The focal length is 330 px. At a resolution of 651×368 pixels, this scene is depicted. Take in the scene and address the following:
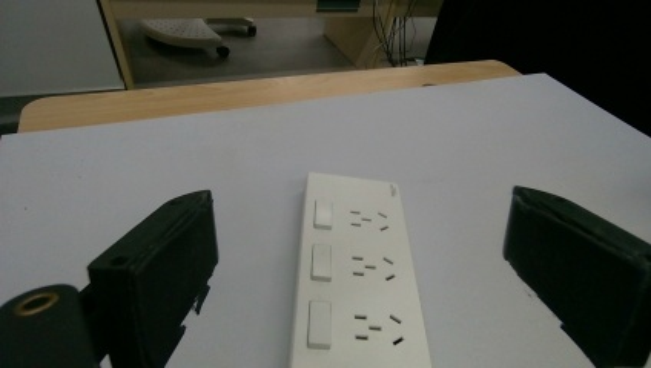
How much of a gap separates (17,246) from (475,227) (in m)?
0.371

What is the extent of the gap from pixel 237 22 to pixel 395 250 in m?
2.150

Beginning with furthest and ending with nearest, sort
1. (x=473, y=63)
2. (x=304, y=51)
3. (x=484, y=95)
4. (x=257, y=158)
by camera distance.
(x=304, y=51) → (x=473, y=63) → (x=484, y=95) → (x=257, y=158)

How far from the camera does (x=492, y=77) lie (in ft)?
2.081

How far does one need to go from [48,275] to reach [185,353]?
110 millimetres

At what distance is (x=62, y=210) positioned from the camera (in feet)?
0.843

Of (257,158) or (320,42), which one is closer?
(257,158)

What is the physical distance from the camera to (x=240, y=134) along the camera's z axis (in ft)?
1.181

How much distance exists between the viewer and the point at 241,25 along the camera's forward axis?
6.755ft

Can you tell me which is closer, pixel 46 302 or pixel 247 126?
pixel 46 302

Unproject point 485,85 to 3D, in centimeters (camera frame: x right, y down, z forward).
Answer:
(27.6, -16.8, 56.3)

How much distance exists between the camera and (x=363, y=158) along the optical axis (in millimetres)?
365

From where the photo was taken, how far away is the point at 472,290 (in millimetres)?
267

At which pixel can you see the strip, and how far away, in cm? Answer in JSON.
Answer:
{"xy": [353, 281], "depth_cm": 22.9}

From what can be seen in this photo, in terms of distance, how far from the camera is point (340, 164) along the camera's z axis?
350 mm

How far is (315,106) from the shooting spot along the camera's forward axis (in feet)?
1.389

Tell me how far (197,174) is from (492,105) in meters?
0.444

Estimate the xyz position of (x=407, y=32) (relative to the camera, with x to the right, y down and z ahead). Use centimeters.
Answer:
(46.4, -83.6, 183.7)
